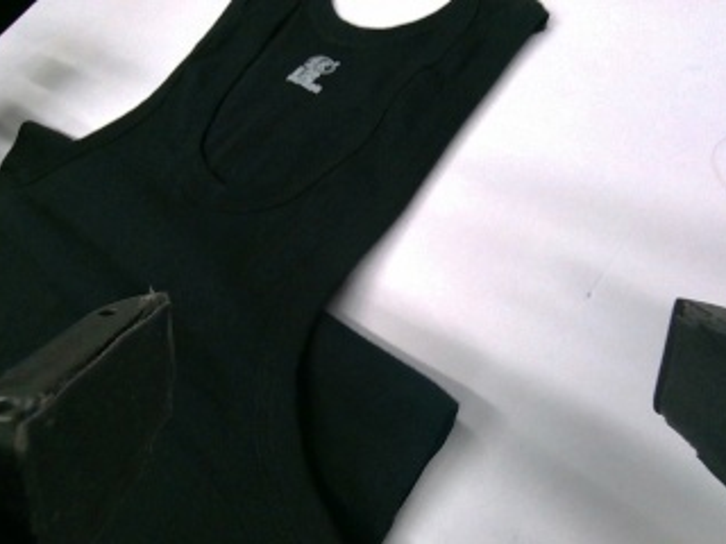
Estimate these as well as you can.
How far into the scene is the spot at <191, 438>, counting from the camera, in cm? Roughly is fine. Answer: About 19 centimetres.
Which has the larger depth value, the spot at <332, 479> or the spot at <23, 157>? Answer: The spot at <23, 157>.
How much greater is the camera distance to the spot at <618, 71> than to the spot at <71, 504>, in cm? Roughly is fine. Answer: About 15 centimetres.
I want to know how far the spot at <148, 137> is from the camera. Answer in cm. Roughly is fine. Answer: About 30 centimetres.
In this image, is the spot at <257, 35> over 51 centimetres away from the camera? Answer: No.
